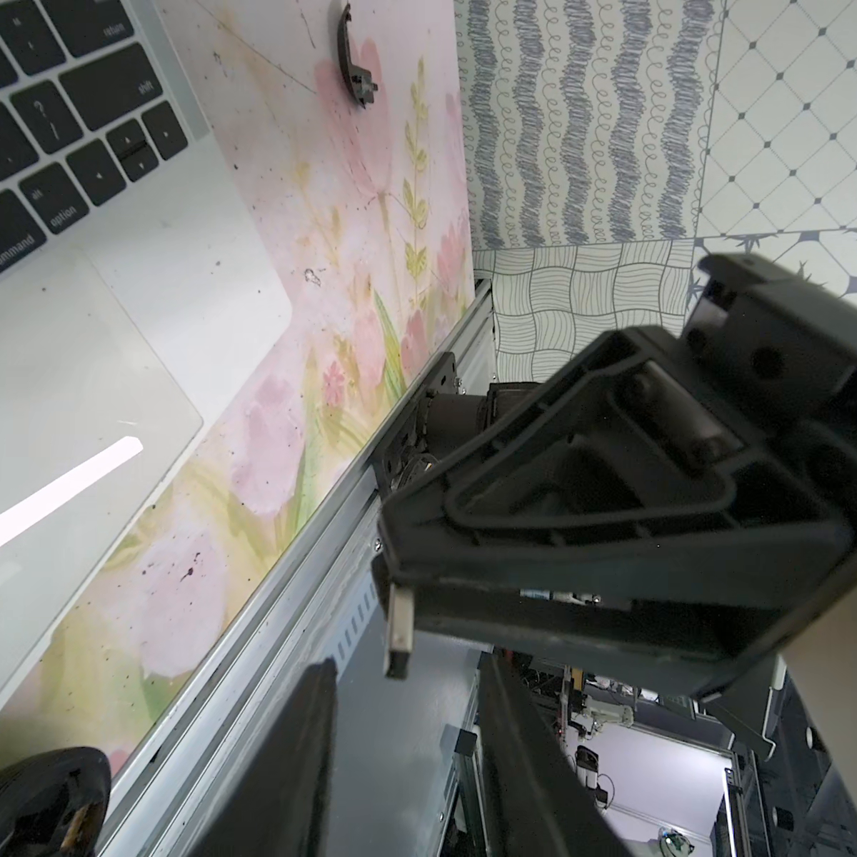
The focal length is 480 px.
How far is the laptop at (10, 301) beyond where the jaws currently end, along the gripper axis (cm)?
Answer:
Around 8.7 centimeters to go.
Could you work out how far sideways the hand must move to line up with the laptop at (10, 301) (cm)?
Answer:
For the laptop at (10, 301): 12.4 centimeters to the left.
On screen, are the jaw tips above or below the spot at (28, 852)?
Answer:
The jaw tips appear above the spot at (28, 852) in the picture.
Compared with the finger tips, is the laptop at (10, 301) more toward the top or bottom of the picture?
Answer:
The laptop at (10, 301) is nearer the top of the picture than the finger tips.
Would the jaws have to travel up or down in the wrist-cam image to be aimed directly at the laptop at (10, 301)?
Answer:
Head up to aim at the laptop at (10, 301).
